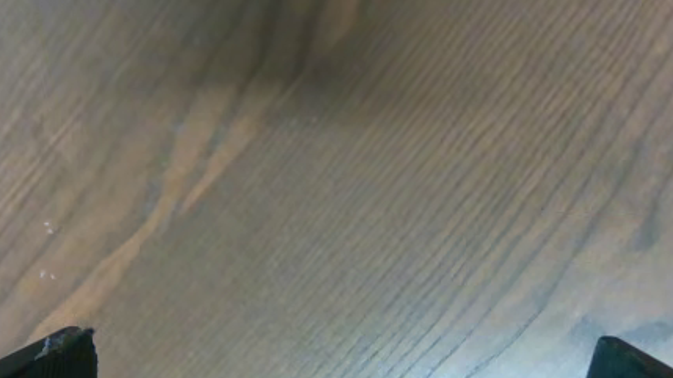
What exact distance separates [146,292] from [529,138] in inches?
8.49

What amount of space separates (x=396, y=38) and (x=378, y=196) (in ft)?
0.27

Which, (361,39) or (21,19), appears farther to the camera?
(21,19)

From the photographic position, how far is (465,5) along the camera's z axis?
0.838ft

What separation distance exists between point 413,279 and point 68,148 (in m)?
0.21

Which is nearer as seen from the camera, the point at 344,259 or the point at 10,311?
the point at 344,259

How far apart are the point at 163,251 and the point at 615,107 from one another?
0.791 ft

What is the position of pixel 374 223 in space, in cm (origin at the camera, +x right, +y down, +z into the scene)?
(1.9, 1.7, 25.9)

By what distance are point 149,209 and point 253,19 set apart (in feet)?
0.39

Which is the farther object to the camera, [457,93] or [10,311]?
[10,311]

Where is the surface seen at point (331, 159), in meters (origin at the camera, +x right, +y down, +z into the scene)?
(-0.002, -0.015, 0.263)

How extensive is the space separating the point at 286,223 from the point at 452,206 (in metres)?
0.09

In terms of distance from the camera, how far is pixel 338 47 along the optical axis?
0.27 metres

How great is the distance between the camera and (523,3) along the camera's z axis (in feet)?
0.82

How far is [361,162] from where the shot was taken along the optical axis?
26.1 cm

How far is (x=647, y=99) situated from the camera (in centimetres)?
24.0

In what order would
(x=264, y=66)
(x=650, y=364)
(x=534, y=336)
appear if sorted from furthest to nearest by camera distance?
(x=264, y=66)
(x=534, y=336)
(x=650, y=364)

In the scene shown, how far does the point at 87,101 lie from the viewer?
11.32 inches

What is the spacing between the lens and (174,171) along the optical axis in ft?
0.91

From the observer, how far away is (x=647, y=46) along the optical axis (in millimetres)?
241

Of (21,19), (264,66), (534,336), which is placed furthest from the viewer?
(21,19)

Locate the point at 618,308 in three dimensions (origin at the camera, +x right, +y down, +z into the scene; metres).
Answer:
(0.133, 0.056, 0.239)

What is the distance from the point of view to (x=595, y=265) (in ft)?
0.79
